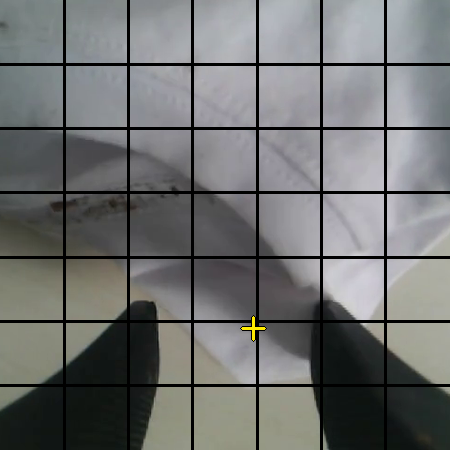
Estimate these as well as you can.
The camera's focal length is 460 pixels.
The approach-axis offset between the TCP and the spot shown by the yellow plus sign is 0.8 in.
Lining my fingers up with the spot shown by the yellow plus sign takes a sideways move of 0.2 in right.
